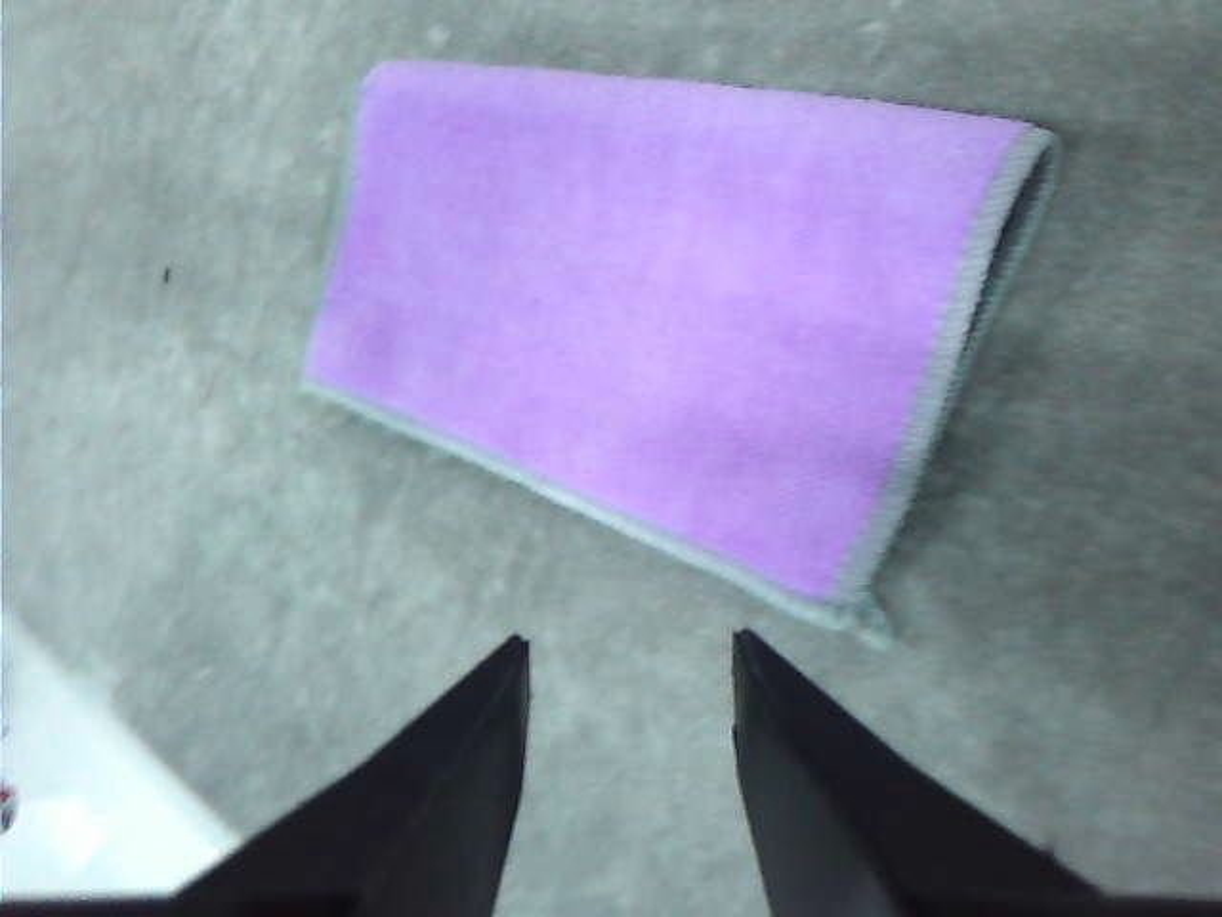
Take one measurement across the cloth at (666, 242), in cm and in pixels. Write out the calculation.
Actual size ≈ 12.5 cm
Edge pixels: (570, 508), (723, 86)
Size in the image = √((723 - 570)² + (508 - 86)²) = 449 px
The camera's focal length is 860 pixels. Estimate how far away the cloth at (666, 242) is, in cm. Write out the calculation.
Depth = focal length × actual size / size in the image = 860 × 12.5 / 449 = 23.9 cm
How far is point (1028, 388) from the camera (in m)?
0.20
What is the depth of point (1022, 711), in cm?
18.5
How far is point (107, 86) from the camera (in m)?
0.47
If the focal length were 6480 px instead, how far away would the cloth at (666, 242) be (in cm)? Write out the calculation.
Depth = focal length × actual size / size in the image = 6480 × 12.5 / 449 = 180.4 cm
